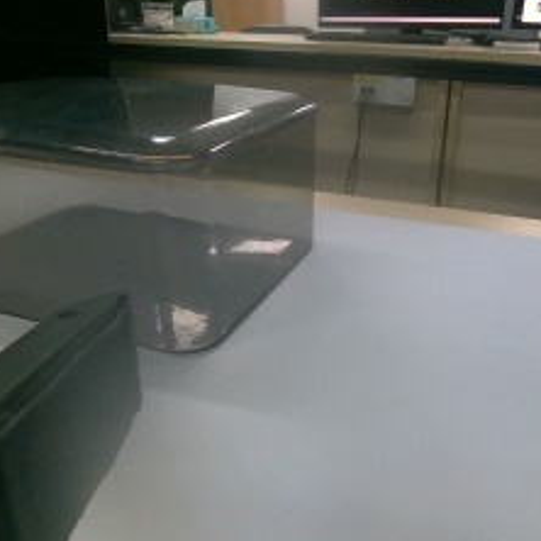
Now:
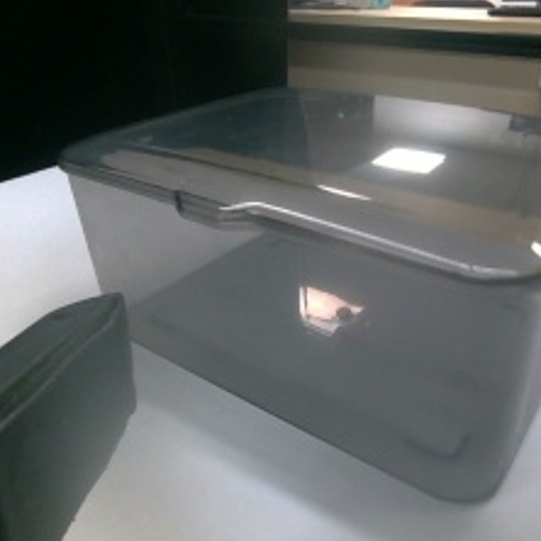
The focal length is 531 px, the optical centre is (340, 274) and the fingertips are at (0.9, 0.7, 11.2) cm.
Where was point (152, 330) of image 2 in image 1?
out of view
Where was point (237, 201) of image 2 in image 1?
out of view
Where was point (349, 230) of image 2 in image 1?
[65, 144]
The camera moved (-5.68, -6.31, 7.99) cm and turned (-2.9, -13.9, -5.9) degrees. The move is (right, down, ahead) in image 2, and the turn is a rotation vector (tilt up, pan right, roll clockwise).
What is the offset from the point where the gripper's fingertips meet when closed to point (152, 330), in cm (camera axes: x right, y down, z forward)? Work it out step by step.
Match in image 1: out of view, so can't triangulate
Depth ≈ 26.5 cm
Right of the camera = (x - centre x) · depth / focal length = (152 - 340) · 26.5 / 531 = -9.4 cm
Down from the camera = (y - centre y) · depth / focal length = (330 - 274) · 26.5 / 531 = 2.8 cm
Offset = (right, down, depth) - fingertips = (-9.4, 2.8, 26.5) - (0.9, 0.7, 11.2) = (-10.3, 2.1, 15.3) cm
Between the fingers? no
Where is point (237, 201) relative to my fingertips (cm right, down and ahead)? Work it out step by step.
Match in image 1: out of view, so can't triangulate
Depth ≈ 18.9 cm
Right of the camera = (x - centre x) · depth / focal length = (237 - 340) · 18.9 / 531 = -3.7 cm
Down from the camera = (y - centre y) · depth / focal length = (201 - 274) · 18.9 / 531 = -2.6 cm
Offset = (right, down, depth) - fingertips = (-3.7, -2.6, 18.9) - (0.9, 0.7, 11.2) = (-4.6, -3.3, 7.7) cm
Between the fingers? no
